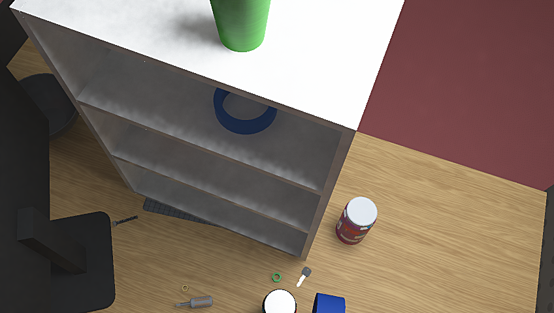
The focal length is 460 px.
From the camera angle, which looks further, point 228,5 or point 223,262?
point 223,262

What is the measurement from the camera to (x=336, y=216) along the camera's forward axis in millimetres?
1094

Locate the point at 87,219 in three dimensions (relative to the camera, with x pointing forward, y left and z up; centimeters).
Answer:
(105.7, 43.2, -14.4)

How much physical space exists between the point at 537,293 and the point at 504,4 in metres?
2.029

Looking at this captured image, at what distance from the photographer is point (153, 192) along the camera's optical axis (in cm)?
108.8

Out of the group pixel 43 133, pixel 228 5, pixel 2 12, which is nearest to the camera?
pixel 228 5

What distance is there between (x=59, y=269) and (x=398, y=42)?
1.979 m

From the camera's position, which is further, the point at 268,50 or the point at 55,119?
the point at 55,119

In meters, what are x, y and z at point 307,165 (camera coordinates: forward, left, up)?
(0.700, -0.046, -0.013)

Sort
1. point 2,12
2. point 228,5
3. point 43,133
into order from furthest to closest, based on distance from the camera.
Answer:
point 2,12 → point 43,133 → point 228,5

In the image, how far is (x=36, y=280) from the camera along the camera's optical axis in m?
0.811

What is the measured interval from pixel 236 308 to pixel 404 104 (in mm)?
1551

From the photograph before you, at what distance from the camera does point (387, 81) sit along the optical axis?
2307 mm

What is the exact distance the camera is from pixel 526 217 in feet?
3.642

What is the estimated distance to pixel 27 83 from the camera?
115.2 cm

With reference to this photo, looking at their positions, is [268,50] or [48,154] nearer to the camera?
[268,50]

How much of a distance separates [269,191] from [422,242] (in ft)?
1.368

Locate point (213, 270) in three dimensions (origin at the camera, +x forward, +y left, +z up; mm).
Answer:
(1027, 139, -252)

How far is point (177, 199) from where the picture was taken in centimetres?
108.2

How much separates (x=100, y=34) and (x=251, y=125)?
0.248 m

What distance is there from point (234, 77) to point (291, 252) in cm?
59.9

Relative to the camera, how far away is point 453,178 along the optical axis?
1.149 metres

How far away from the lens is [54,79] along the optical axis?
1.161 metres
